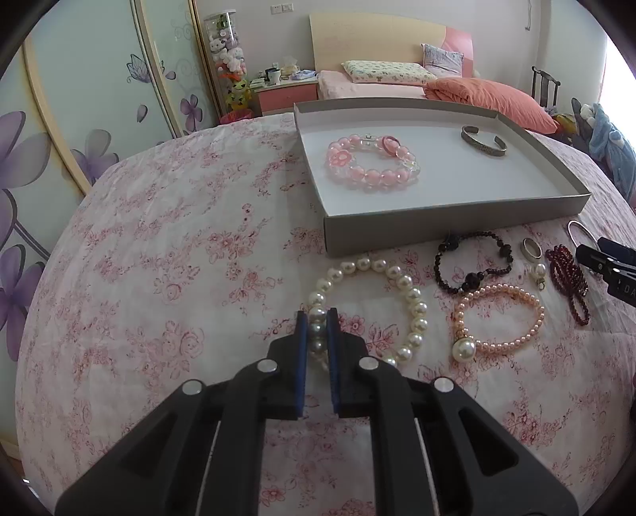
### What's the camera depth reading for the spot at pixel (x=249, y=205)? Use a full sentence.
The distance between the lens and the spot at pixel (x=249, y=205) is 18.9 cm.

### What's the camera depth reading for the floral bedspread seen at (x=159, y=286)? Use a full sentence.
The distance between the lens and the floral bedspread seen at (x=159, y=286) is 14.9 cm.

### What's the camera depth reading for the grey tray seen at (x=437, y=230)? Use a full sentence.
The distance between the lens and the grey tray seen at (x=437, y=230) is 14.4 cm.

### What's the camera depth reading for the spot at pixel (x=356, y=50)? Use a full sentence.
The distance between the lens and the spot at pixel (x=356, y=50) is 140.6 cm.

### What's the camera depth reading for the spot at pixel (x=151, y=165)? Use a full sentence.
The distance between the lens and the spot at pixel (x=151, y=165) is 27.4 cm.

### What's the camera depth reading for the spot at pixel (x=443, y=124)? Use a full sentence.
The distance between the lens and the spot at pixel (x=443, y=124) is 26.4 cm.

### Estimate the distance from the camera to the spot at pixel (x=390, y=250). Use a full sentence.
The camera is separated from the spot at pixel (x=390, y=250) by 15.2 cm.

